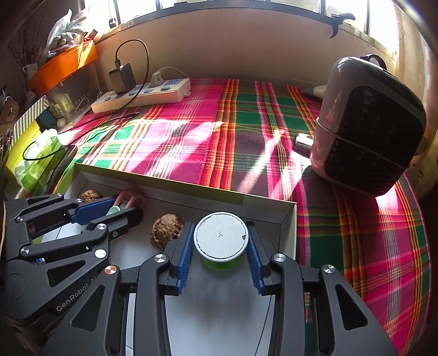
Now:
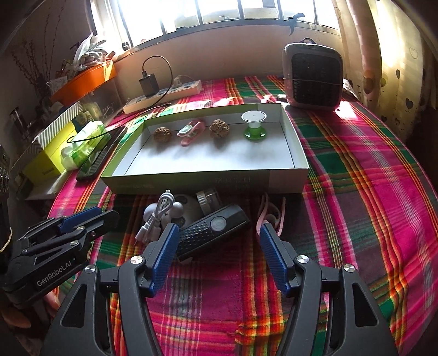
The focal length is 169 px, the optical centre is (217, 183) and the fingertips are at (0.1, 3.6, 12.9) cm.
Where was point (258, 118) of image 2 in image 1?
[228, 252]
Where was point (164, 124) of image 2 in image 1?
[99, 177]
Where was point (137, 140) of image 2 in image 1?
[65, 195]
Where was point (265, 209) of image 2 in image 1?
out of view
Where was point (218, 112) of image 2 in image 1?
[172, 189]
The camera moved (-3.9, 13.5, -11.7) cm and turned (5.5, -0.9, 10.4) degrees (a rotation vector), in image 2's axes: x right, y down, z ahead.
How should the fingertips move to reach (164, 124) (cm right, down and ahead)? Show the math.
Same point in image 1: (99, 177)
Lens distortion: too large to triangulate
Depth ≈ 27.5 cm
Right of the camera ≈ -9.4 cm
Down from the camera ≈ -10.5 cm
From the fingertips = (right, down, depth) − fingertips = (-9.4, -10.5, 27.5) − (0.1, 3.6, 12.9) = (-9.5, -14.1, 14.6) cm
Between the fingers? no
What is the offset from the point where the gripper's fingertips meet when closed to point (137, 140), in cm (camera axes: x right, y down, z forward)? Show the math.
Same point in image 1: (65, 195)
Lens distortion: too large to triangulate
Depth ≈ 25.7 cm
Right of the camera ≈ -13.6 cm
Down from the camera ≈ -7.4 cm
From the fingertips = (right, down, depth) − fingertips = (-13.6, -7.4, 25.7) − (0.1, 3.6, 12.9) = (-13.7, -11.0, 12.8) cm
Between the fingers? no
